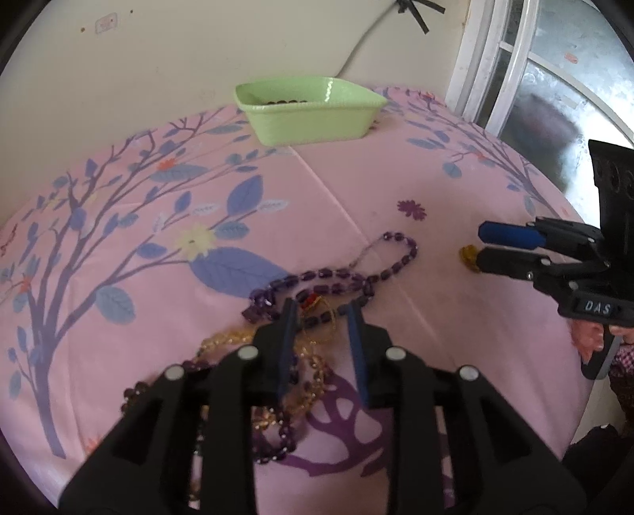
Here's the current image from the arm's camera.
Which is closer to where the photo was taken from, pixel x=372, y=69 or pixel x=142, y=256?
pixel x=142, y=256
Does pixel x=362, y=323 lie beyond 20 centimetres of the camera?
nope
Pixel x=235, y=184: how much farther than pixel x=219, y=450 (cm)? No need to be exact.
approx. 16 centimetres
